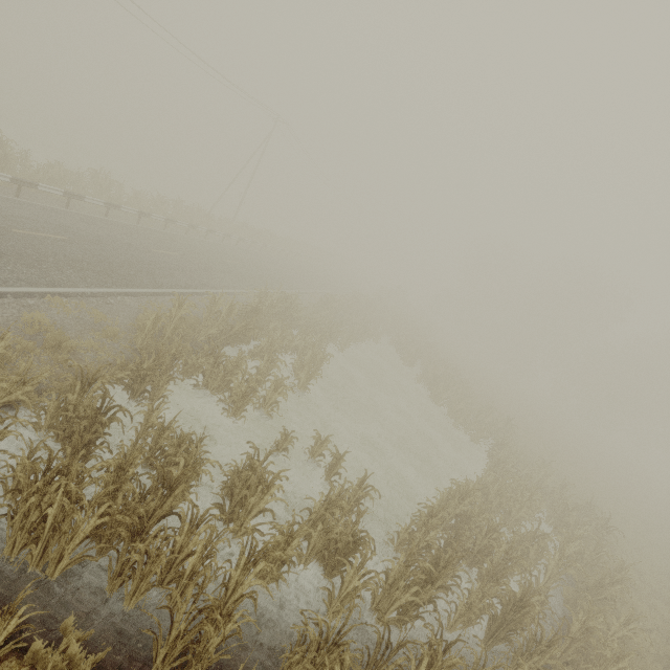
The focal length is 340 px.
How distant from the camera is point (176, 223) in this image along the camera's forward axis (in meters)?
22.4

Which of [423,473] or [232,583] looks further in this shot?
[423,473]

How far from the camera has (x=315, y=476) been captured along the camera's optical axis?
408 inches

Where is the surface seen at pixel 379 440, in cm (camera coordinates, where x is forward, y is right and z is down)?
(1470, 195, 462)

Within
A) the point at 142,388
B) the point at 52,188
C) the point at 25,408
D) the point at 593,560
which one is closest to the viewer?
the point at 25,408

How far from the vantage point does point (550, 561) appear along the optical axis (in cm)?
1012

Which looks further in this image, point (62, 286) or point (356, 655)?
point (62, 286)

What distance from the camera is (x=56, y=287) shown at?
33.4 ft

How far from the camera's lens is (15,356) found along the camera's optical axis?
7.26m

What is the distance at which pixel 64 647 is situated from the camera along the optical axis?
163 inches

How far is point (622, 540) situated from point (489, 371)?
2836 centimetres

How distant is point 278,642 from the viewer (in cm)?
567

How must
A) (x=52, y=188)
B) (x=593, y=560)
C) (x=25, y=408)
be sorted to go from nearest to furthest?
(x=25, y=408) → (x=593, y=560) → (x=52, y=188)

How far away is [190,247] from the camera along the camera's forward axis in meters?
21.0

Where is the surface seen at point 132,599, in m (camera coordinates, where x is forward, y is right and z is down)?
(4.97, -3.01, 3.92)

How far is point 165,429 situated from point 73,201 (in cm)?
1768

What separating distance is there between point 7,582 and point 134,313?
27.9 ft

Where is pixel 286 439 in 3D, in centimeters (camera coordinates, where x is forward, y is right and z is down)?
(958, -139, 298)

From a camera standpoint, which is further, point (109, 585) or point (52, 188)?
point (52, 188)

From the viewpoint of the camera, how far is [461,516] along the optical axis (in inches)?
417

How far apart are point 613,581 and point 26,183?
86.4 feet
